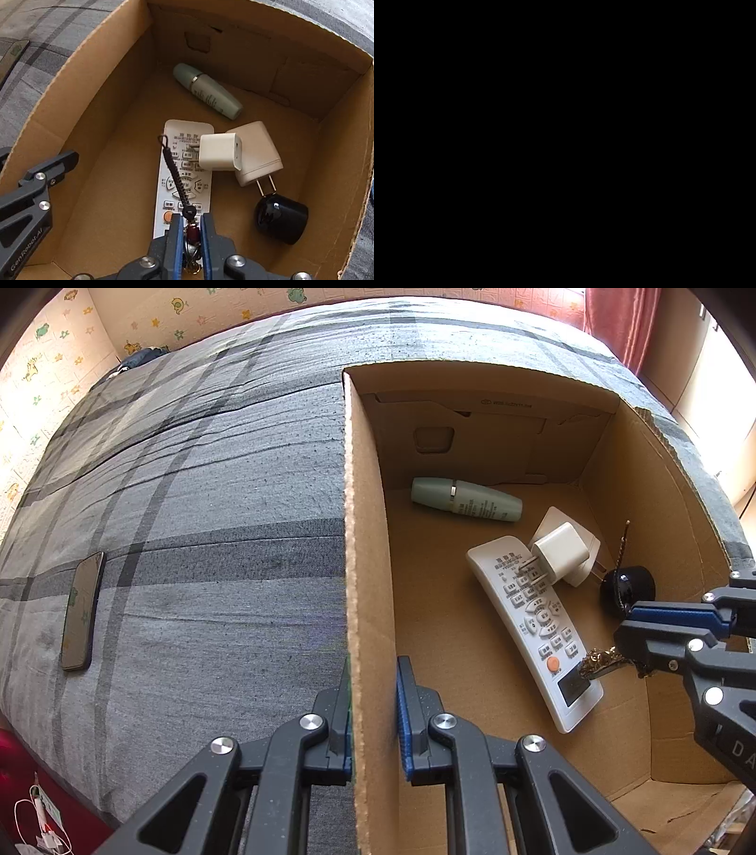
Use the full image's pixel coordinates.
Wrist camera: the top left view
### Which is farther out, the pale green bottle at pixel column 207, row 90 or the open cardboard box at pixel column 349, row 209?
The pale green bottle is deeper.

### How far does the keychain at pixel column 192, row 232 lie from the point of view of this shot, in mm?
120 millimetres, roughly.

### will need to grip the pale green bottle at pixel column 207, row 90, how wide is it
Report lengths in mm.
26 millimetres wide.

